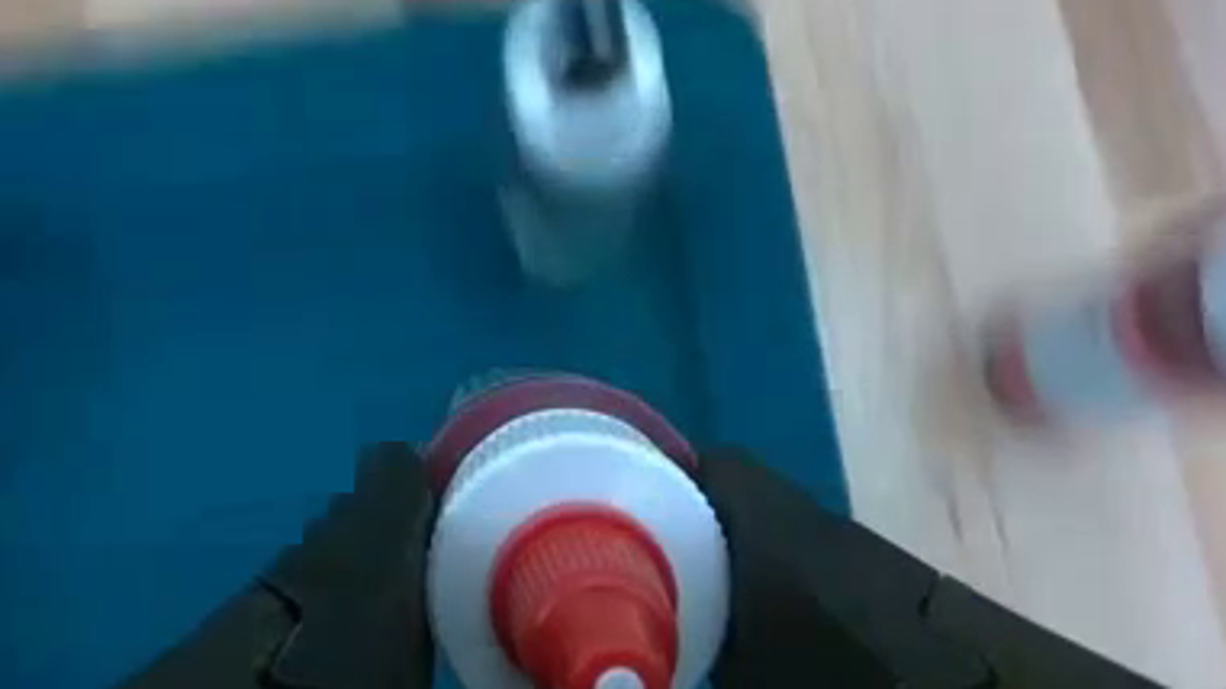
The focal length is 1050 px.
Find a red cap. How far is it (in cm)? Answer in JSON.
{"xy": [580, 571], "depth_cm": 8.1}
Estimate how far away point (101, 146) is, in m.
0.26
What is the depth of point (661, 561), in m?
0.09
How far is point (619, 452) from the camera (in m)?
0.09
